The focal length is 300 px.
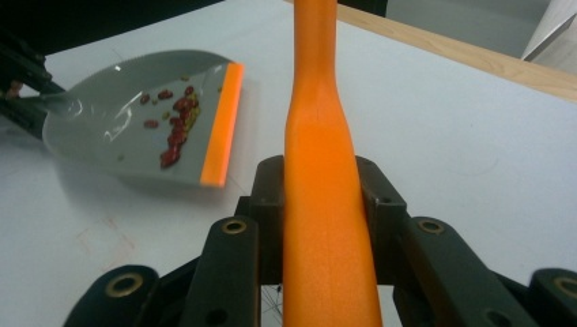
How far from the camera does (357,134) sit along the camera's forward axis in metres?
0.273

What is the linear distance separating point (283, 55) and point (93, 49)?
287 mm

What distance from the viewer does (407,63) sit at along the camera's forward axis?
1.169ft

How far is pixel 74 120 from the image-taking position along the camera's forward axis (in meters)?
0.265

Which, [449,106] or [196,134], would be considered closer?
[196,134]

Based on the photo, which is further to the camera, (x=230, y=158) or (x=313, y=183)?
(x=230, y=158)

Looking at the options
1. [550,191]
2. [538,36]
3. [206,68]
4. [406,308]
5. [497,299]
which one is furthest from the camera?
[538,36]

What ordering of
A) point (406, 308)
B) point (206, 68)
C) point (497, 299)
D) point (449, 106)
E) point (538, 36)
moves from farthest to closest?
1. point (538, 36)
2. point (206, 68)
3. point (449, 106)
4. point (406, 308)
5. point (497, 299)

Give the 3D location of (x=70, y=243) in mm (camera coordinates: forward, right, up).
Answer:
(211, -156, -57)

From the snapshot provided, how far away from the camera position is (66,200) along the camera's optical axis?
238mm

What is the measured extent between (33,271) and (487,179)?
33.2 centimetres

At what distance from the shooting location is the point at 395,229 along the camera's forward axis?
0.076 metres

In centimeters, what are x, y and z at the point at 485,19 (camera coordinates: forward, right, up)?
(143.8, 96.6, 70.2)

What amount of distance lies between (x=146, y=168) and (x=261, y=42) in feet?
0.849

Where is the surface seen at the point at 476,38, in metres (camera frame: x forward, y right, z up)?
(1.506, 0.970, 0.638)

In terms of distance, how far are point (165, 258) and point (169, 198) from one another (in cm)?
5.2

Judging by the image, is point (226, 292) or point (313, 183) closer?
point (226, 292)

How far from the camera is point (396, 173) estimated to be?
0.237 metres

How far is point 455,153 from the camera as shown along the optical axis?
0.249 metres

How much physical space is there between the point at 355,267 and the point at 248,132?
0.744 feet

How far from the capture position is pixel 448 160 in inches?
9.59

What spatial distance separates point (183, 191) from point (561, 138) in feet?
1.063

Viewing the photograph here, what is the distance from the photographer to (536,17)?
132.8cm
